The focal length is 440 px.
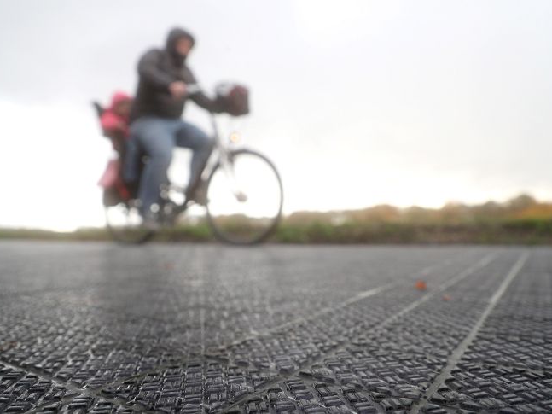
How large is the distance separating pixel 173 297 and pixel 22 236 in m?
12.0

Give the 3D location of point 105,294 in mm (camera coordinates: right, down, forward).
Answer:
(-859, 443, 2240)

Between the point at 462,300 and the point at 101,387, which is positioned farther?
the point at 462,300

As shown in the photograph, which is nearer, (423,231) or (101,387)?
(101,387)

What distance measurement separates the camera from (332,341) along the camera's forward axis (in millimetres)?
1274

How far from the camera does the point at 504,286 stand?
2.41 metres

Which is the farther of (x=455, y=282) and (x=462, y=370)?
(x=455, y=282)

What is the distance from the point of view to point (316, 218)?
34.0ft

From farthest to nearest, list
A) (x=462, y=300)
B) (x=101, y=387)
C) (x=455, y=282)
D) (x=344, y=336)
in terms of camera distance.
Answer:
(x=455, y=282) → (x=462, y=300) → (x=344, y=336) → (x=101, y=387)

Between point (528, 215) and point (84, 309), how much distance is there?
8.72 meters

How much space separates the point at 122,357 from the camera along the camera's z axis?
1.16 metres

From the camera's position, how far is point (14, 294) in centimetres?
229

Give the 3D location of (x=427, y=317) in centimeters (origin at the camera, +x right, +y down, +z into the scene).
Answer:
(56, 41, 161)

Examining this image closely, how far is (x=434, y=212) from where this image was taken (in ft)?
32.9

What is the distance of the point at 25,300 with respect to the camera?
6.83 feet

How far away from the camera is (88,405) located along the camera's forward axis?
84cm

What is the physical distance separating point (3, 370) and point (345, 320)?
102 cm

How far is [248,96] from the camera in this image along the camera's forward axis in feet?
15.4

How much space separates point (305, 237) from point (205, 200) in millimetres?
4106

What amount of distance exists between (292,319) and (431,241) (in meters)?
7.41

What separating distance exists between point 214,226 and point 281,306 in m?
3.39

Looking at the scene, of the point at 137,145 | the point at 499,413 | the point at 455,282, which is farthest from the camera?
the point at 137,145

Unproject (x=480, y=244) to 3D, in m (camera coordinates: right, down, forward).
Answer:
(3.66, 0.67, 7.71)
